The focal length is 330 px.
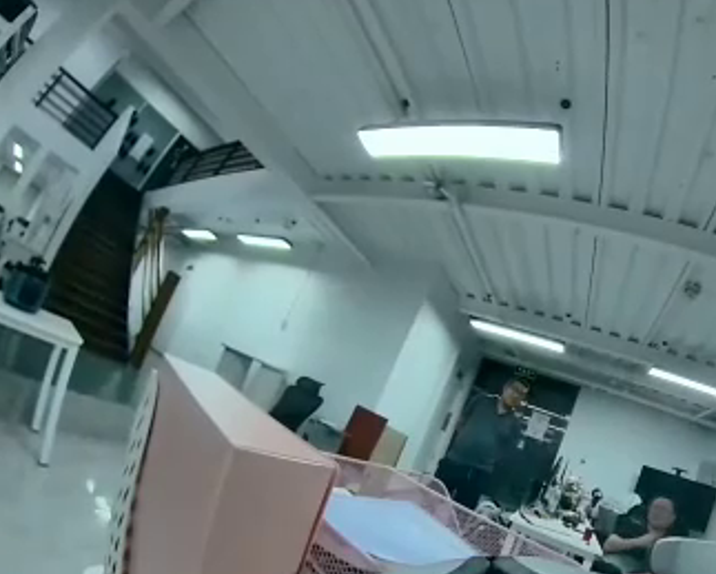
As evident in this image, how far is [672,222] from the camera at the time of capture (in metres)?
1.607

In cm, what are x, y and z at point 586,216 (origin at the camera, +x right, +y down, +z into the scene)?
(145.9, -57.5, 196.4)

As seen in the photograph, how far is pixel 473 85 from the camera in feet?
6.185

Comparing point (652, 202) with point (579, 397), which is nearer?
point (652, 202)

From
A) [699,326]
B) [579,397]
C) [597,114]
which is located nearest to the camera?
[597,114]

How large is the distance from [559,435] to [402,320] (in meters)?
2.596

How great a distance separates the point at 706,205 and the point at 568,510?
8.936 feet

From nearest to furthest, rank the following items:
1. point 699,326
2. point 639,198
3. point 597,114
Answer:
point 597,114, point 639,198, point 699,326

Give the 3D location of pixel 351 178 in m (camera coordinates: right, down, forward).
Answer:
(-0.091, -1.046, 3.455)

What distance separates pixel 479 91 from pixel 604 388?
150.67 inches

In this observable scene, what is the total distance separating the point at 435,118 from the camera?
227.4 centimetres

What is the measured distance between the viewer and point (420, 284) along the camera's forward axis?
394.3 centimetres

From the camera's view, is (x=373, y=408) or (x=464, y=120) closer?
(x=464, y=120)

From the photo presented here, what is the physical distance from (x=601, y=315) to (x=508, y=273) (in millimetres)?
1133

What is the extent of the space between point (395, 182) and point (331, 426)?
2338 mm

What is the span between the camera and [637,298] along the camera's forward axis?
2382 mm

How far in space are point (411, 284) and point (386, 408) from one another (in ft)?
4.805

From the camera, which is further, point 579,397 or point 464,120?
point 579,397

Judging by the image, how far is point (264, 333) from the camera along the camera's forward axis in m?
4.796

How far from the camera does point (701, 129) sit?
1.129 m

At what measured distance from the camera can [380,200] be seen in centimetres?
311.7

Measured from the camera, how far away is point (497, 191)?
96.57 inches

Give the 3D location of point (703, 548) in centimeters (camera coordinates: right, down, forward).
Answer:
(16.9, 12.6, 7.1)
